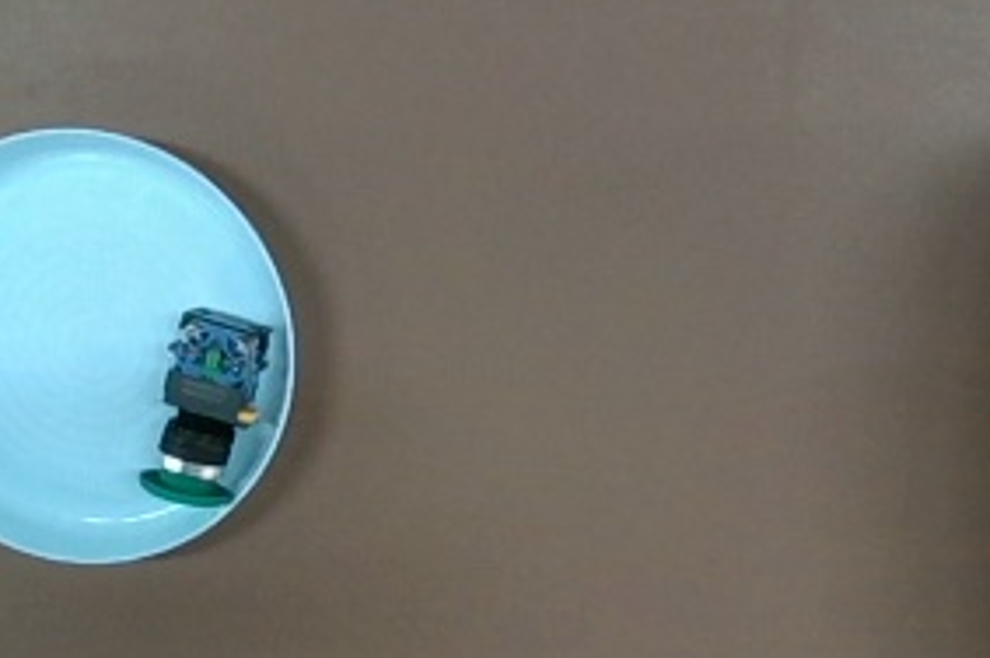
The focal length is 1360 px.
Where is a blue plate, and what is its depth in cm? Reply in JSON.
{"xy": [36, 278], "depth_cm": 58.4}
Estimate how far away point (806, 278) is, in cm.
56.0
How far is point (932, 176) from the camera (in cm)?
55.0
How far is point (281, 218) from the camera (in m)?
0.57
